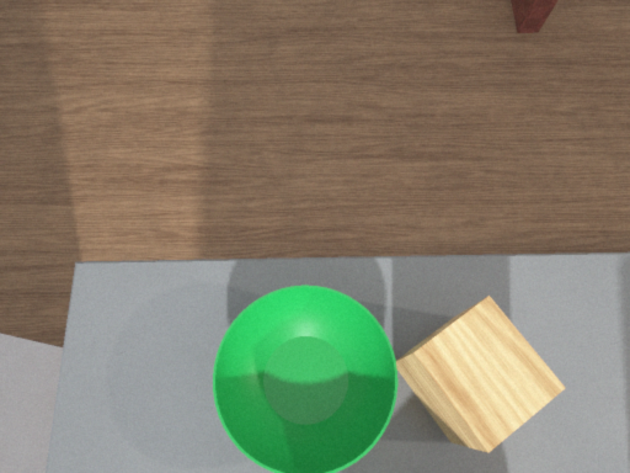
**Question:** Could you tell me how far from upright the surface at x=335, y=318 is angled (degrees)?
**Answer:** 40 deg

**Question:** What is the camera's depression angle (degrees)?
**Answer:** 71 deg

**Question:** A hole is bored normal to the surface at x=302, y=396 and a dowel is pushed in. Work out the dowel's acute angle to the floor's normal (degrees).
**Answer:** 0 deg

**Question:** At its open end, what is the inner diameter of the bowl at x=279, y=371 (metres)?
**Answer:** 0.108 m

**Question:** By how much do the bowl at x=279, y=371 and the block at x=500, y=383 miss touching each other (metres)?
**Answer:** 0.006 m

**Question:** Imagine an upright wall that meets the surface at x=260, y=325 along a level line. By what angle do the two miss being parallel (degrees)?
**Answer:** 37 deg

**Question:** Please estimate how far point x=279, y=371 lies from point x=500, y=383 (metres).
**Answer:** 0.142 m

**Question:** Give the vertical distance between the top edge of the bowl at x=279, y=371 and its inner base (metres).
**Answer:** 0.039 m

